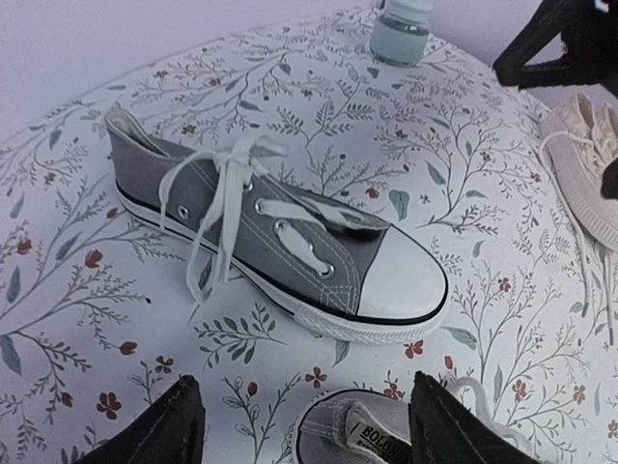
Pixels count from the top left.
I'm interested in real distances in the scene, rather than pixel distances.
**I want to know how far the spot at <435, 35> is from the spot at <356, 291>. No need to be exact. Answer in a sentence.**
They're about 658 mm apart.

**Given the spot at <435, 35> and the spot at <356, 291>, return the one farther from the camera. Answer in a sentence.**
My answer is the spot at <435, 35>.

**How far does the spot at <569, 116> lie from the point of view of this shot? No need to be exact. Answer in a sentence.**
That's 338 mm.

